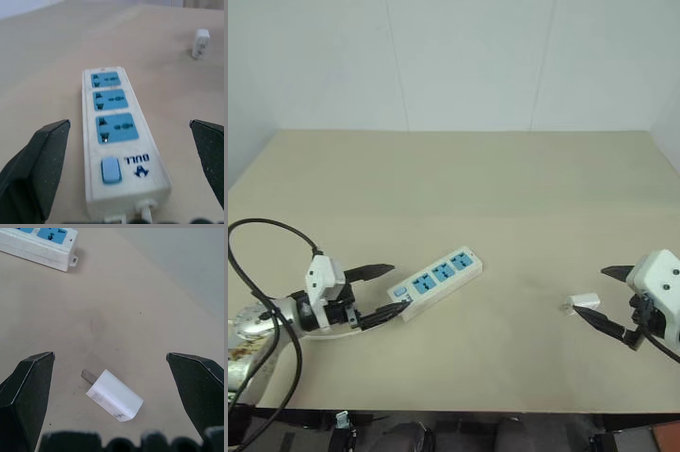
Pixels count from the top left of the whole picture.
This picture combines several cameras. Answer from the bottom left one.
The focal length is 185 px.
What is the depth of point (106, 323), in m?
0.238
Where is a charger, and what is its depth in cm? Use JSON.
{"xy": [114, 396], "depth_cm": 16.4}
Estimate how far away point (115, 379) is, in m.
0.170
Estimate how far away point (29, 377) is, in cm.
6.8
